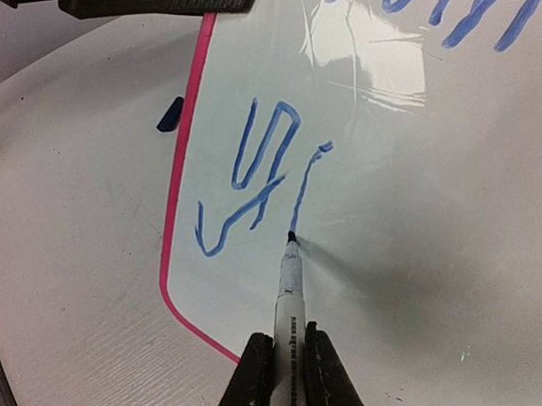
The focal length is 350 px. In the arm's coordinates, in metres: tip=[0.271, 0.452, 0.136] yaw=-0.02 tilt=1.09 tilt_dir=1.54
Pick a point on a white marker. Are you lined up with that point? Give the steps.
White marker: pixel (288, 395)
Going straight down, the gripper lands at: (293, 345)
Offset right in the image: about -0.002 m
Offset up in the image: about -0.015 m
Image right, in the arm's axes = (cos(yaw), sin(yaw)) = (cos(-0.02), sin(-0.02)) = (1.000, -0.020)
Image up, in the arm's axes = (-sin(yaw), cos(yaw)) = (0.020, 1.000)
Move = offset right * image right + offset up * image up = -0.002 * (1.000, -0.020) + (-0.015) * (0.020, 1.000) = (-0.002, -0.015) m
Goal = tip + move = (0.271, 0.452) + (-0.002, -0.015) = (0.269, 0.437) m
Distance to move = sqrt((-0.002)^2 + (-0.015)^2) = 0.015 m
Lined up (within 0.02 m)? 0.015 < 0.02, so yes
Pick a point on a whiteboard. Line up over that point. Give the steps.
Whiteboard: pixel (407, 106)
Going straight down, the gripper lands at: (293, 345)
Offset right in the image: about 0.037 m
Offset up in the image: about 0.067 m
Image right, in the arm's axes = (cos(yaw), sin(yaw)) = (cos(-0.02), sin(-0.02)) = (1.000, -0.020)
Image up, in the arm's axes = (-sin(yaw), cos(yaw)) = (0.020, 1.000)
Move = offset right * image right + offset up * image up = 0.037 * (1.000, -0.020) + 0.067 * (0.020, 1.000) = (0.038, 0.066) m
Goal = tip + move = (0.271, 0.452) + (0.038, 0.066) = (0.309, 0.518) m
Distance to move = sqrt(0.038^2 + 0.066^2) = 0.076 m
Lined up already (within 0.02 m)? 0.076 >= 0.02, so no
